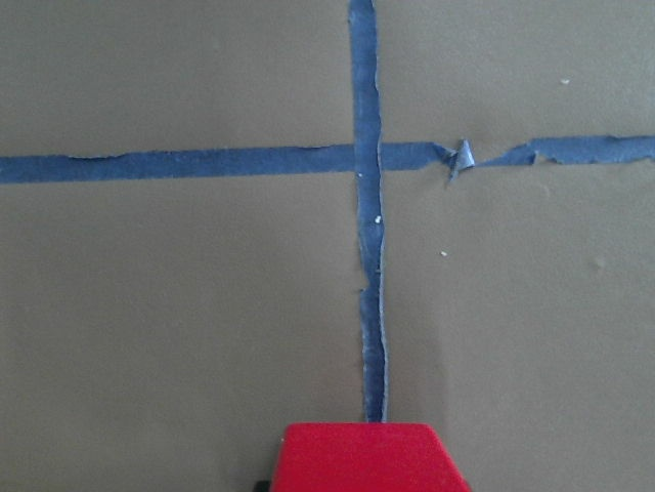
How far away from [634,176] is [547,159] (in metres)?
0.032

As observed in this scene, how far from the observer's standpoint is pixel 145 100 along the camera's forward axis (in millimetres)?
176

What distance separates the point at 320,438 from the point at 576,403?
9.5 cm

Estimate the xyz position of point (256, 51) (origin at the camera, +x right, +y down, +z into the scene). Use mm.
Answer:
(-26, -73, 176)

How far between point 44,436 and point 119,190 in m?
0.094

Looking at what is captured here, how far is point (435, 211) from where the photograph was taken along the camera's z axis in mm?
174

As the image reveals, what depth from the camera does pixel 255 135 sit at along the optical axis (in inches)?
6.90

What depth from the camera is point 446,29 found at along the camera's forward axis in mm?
175

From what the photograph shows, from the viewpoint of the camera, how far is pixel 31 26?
17.7 centimetres

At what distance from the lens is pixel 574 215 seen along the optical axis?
0.569 feet

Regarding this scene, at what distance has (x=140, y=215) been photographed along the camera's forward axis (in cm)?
17.5

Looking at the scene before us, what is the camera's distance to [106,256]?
0.175 m

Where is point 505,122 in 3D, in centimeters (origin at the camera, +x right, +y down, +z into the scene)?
(6.5, -4.6, 17.4)

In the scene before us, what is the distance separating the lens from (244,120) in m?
0.175

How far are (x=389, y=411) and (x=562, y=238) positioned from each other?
89 millimetres

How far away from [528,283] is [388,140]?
73mm

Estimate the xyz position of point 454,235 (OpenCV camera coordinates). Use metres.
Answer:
(0.046, -0.005, 0.174)

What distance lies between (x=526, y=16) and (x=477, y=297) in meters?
0.105
